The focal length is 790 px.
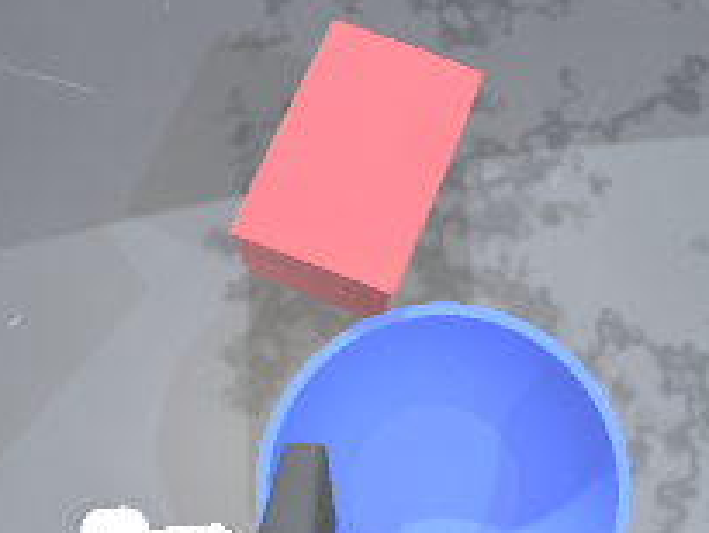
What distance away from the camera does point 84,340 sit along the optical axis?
22.1cm

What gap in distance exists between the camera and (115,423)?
214 mm

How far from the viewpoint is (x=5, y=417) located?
214mm

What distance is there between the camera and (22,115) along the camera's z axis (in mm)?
240

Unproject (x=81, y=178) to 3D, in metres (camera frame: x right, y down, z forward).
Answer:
(-0.084, -0.029, 0.234)

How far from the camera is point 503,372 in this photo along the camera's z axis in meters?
0.204

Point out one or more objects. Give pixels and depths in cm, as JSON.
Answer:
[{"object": "bowl", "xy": [458, 486], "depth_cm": 20.7}, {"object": "block", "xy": [354, 171], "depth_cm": 19.4}]

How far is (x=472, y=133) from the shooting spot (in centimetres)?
23.9

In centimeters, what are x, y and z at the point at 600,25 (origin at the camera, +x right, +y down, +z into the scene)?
(8.1, -8.4, 25.2)

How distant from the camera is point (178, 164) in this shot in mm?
235

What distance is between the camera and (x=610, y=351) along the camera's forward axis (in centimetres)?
22.1
